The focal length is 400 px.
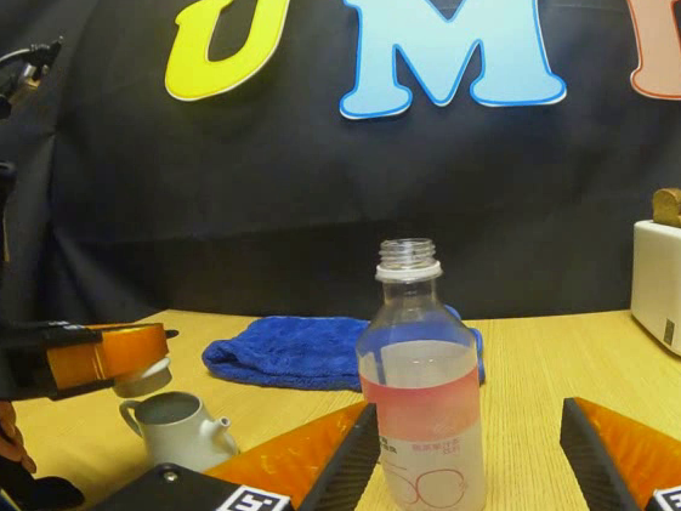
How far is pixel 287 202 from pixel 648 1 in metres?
0.756

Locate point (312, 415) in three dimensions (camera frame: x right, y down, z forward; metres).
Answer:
(-0.037, 0.172, 0.349)

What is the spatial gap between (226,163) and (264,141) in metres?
0.091

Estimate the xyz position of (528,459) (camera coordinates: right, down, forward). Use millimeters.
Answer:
(122, 173, 223)

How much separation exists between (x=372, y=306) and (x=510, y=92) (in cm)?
44.1

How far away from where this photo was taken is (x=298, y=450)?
0.112 meters

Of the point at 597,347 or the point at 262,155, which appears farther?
the point at 262,155

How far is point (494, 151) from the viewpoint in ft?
1.693

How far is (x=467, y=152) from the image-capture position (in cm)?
53.0

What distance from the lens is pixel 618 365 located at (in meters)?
0.322

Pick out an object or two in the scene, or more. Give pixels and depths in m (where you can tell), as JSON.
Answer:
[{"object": "open white ceramic teapot", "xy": [174, 429], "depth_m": 0.223}, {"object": "pink label", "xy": [429, 399], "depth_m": 0.154}, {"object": "small white teapot lid", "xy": [140, 381]}]

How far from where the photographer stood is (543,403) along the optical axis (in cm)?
29.6

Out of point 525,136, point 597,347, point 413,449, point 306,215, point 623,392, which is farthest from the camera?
point 306,215

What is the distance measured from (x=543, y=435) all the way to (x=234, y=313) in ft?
2.035

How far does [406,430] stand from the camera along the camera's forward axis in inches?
6.33

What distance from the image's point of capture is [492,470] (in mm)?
223

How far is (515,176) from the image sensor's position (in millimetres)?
513
